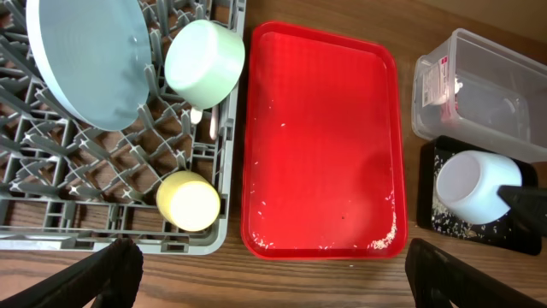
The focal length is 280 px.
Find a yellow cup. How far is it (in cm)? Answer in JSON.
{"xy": [186, 197], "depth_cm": 30.8}
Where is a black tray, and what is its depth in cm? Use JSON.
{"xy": [502, 233], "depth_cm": 55.3}
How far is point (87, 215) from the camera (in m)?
0.367
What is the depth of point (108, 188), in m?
0.372
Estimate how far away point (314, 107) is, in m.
0.498
